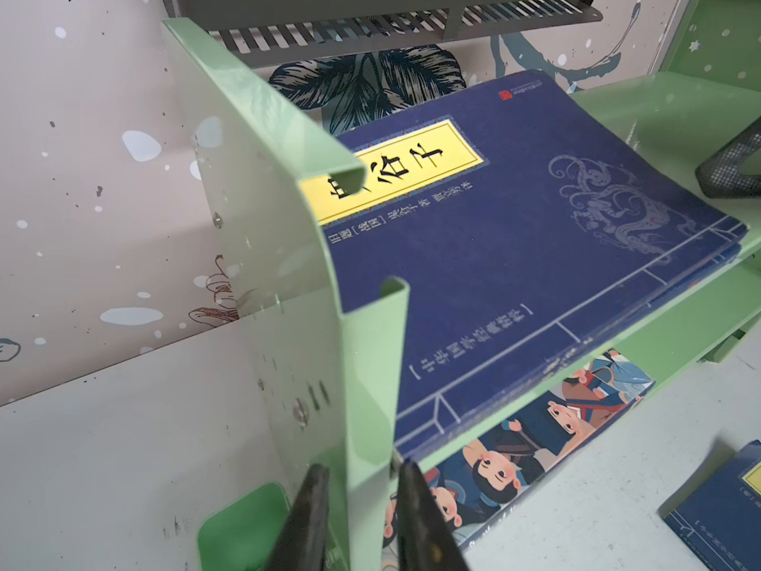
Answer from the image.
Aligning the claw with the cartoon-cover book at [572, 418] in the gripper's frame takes 14.4 centimetres right and 10.9 centimetres down.
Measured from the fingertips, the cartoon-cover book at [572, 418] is 21.5 centimetres away.
